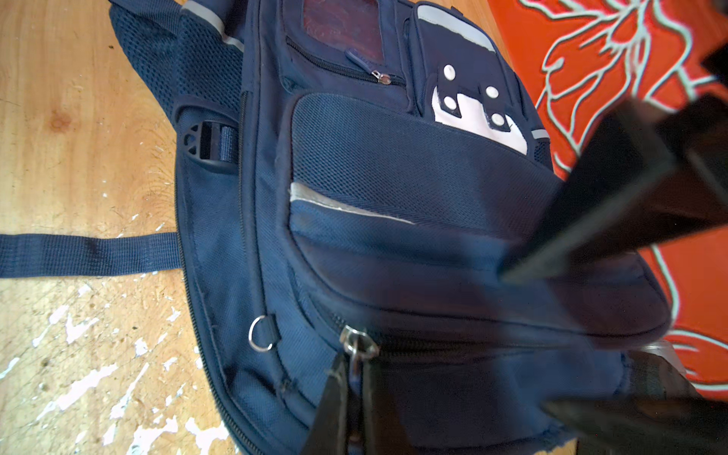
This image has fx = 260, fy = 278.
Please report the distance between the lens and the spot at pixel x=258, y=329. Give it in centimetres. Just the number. 12.1
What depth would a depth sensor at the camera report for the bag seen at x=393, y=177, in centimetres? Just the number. 12.6
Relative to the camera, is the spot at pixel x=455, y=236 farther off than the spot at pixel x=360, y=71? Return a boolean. False
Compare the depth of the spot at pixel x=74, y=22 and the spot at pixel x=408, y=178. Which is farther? spot at pixel x=74, y=22
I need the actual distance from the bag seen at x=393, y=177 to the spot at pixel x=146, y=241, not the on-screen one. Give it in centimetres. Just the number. 18.1
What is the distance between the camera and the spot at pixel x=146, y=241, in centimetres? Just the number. 18.3
